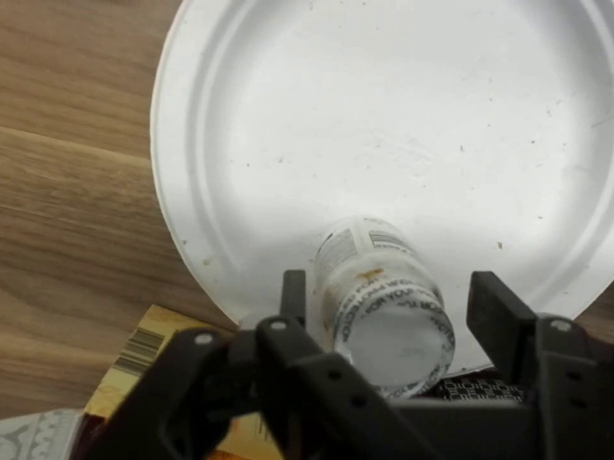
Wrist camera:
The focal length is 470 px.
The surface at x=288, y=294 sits 143 mm from the camera.
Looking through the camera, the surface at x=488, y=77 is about 205 mm away.
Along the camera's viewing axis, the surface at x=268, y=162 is 215 mm out.
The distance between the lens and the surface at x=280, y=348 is 112 mm.
